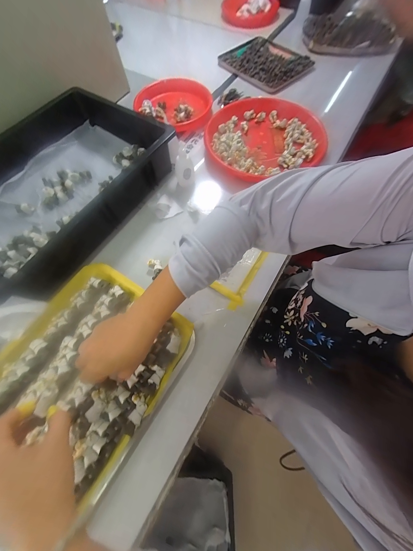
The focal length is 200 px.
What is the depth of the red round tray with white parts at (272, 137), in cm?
50.1
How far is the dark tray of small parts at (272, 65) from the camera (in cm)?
64.5
